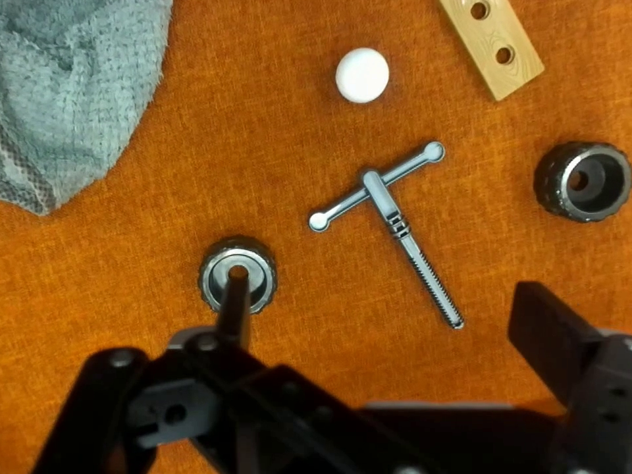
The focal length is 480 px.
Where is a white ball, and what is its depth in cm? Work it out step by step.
Location: (362, 76)
Edges: (362, 47), (362, 103)
Apparent size = 103 − 47 = 56 px
Actual size ≈ 3.6 cm
Distance = focal length × actual size ÷ apparent size = 480 × 3.6 ÷ 56 = 30.9 cm
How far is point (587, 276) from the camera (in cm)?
39.6
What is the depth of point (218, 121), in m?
0.35
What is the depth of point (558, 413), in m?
0.43
